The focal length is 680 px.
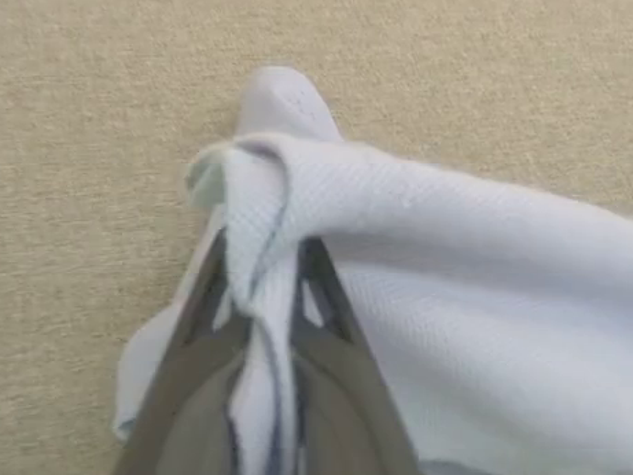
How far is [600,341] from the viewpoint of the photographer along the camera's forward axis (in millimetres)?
157

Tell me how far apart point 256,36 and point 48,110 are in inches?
3.82

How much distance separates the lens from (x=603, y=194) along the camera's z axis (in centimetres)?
29.6

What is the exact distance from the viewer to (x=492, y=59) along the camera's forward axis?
31.9 cm

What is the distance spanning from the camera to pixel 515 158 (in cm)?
29.2

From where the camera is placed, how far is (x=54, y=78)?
252mm

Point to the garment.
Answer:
[505,313]

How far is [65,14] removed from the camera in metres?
0.270

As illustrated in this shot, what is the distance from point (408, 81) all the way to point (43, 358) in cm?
19.0

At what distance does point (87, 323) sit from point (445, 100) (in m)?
0.179

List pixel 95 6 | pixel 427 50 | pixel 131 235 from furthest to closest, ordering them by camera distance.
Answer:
pixel 427 50
pixel 95 6
pixel 131 235

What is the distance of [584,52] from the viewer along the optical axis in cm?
33.8

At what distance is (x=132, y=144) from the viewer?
0.811 ft

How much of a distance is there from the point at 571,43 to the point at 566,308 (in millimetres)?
231

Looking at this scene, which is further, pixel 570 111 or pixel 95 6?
pixel 570 111

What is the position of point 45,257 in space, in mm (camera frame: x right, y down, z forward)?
(-92, 7, 219)

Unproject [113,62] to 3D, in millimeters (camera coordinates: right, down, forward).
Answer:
(-83, -72, 263)
